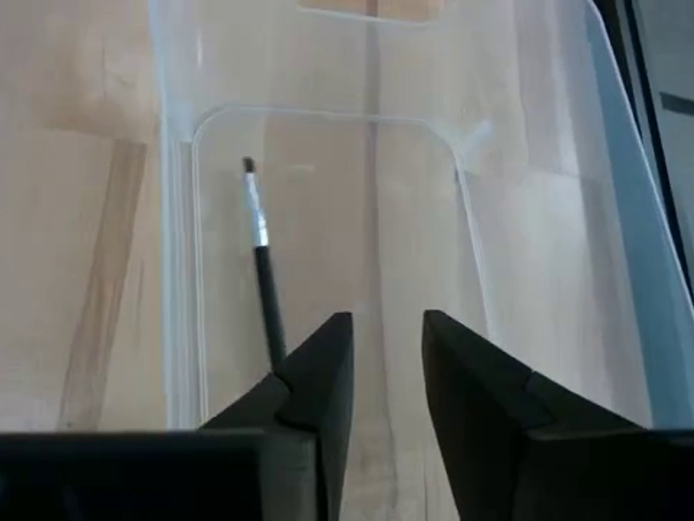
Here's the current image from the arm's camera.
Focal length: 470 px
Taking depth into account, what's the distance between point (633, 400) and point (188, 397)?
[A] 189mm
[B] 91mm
[A]

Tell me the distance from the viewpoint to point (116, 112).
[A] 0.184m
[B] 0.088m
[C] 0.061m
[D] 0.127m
[A]

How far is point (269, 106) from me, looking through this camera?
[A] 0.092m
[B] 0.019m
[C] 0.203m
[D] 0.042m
[C]

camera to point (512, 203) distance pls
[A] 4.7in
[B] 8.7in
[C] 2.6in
[B]

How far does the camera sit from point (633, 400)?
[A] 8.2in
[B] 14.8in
[A]

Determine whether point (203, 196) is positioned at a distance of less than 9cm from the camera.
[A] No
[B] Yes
[A]

